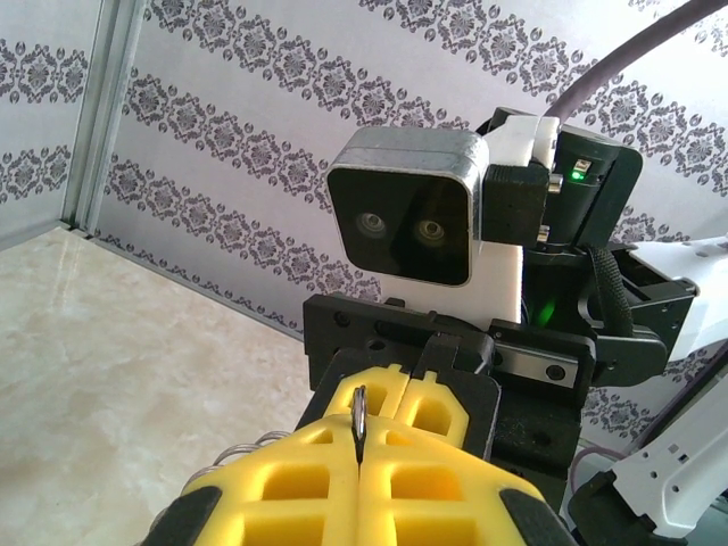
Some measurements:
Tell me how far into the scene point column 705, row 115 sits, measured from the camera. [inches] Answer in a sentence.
Point column 705, row 115 sits 22.5 in from the camera.

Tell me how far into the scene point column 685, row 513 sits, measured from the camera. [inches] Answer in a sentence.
Point column 685, row 513 sits 15.1 in from the camera.

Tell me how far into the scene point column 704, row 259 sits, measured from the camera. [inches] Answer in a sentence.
Point column 704, row 259 sits 10.2 in from the camera.

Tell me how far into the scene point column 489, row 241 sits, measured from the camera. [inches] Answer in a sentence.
Point column 489, row 241 sits 5.1 in from the camera.

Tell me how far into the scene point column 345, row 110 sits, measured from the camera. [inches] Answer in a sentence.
Point column 345, row 110 sits 24.4 in from the camera.

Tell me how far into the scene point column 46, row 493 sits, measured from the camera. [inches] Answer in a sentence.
Point column 46, row 493 sits 13.5 in from the camera.

